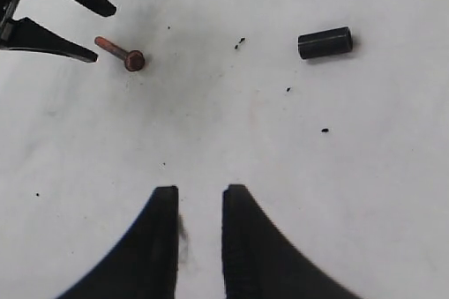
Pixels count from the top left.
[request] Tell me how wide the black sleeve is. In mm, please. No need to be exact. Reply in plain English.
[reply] That'd be about 18 mm.
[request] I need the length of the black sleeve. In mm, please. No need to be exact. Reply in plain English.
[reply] close to 37 mm
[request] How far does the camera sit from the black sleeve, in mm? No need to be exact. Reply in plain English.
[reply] Around 303 mm.
